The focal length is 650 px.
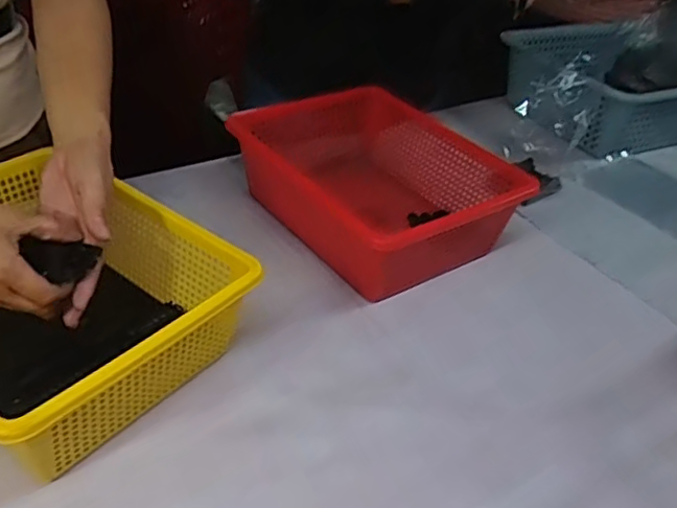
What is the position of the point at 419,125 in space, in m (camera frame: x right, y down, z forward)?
(0.104, -0.164, 0.838)

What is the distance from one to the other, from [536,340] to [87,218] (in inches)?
17.69

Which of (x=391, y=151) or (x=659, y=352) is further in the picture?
(x=391, y=151)

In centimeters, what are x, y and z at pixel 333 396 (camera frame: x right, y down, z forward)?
(-0.4, 12.9, 59.0)

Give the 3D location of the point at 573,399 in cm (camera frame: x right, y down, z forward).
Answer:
(21.8, 13.5, 60.6)

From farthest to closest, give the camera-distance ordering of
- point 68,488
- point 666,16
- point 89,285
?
point 666,16
point 89,285
point 68,488

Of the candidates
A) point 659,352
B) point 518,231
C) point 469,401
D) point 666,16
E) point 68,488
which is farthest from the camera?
point 666,16

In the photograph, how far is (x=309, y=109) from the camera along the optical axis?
84.8 cm

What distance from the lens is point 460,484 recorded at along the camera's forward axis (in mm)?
513

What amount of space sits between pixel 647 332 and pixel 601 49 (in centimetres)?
55.4

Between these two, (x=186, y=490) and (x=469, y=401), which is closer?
(x=186, y=490)

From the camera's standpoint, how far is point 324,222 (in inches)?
26.30

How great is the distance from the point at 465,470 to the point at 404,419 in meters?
0.071

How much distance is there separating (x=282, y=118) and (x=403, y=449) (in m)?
0.451

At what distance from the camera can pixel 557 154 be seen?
90.6 cm

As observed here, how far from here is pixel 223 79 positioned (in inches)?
58.43

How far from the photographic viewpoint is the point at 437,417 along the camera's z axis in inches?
22.65

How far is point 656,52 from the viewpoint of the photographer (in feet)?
3.369

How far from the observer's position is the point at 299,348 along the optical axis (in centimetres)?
62.8

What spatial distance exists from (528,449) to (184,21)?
1.272 m

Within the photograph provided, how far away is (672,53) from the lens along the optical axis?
3.347 ft

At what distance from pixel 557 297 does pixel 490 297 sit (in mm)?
73

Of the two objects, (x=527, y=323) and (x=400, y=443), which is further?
(x=527, y=323)
